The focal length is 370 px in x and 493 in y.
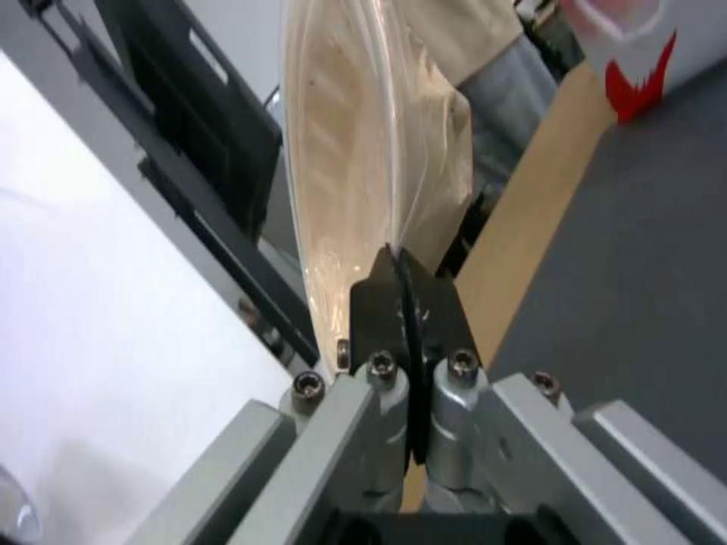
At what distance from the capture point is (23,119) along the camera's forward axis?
55.4 cm

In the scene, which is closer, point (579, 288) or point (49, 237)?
point (579, 288)

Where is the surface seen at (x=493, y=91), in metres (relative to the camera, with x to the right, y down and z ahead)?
(0.407, -0.425, 1.152)

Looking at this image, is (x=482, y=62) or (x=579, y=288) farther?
(x=482, y=62)

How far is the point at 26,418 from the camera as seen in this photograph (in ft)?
1.78

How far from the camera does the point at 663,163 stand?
17.22 inches

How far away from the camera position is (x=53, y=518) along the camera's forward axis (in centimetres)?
54.7

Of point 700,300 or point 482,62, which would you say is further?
point 482,62

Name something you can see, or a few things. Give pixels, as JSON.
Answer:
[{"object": "clear lid", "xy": [340, 152]}]

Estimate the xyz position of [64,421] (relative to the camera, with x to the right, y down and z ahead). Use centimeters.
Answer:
(-45.9, 17.2, 55.8)

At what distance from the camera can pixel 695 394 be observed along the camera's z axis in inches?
10.67

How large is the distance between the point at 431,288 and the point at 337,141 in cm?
9.4

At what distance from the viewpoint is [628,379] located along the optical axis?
0.32 meters

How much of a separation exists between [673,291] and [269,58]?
3.05 meters

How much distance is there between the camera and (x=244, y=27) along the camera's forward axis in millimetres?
2876

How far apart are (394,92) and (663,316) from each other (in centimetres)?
32.6

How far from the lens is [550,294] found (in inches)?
18.28

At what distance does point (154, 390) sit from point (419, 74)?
61.6 centimetres
